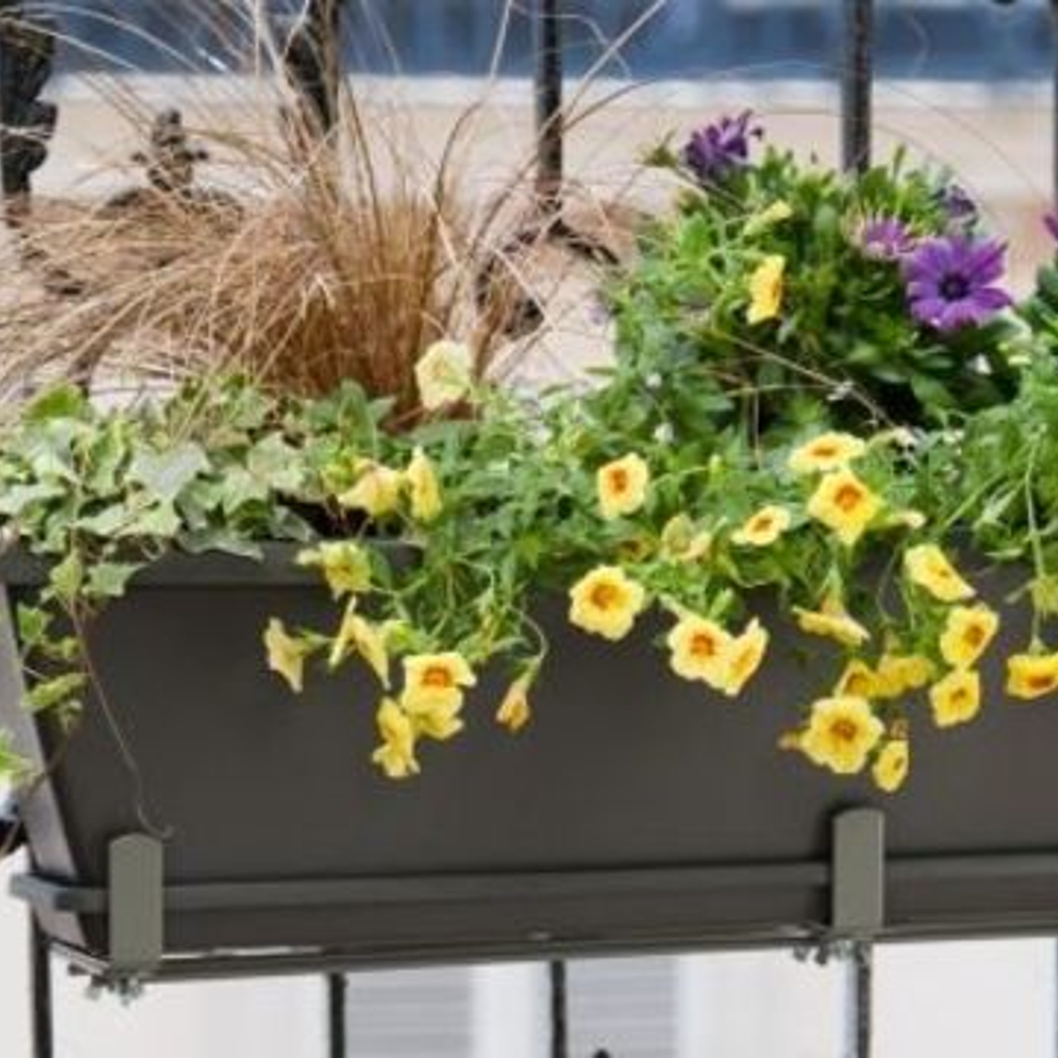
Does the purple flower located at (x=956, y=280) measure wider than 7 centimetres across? No.
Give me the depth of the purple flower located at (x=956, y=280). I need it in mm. The camera is 2308 millimetres from the purple flower located at (x=956, y=280).
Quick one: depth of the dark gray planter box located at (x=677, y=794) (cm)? Roughly 230.3 centimetres from the viewpoint.
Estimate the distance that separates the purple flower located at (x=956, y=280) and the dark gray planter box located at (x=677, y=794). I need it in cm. About 28.0 centimetres apart.
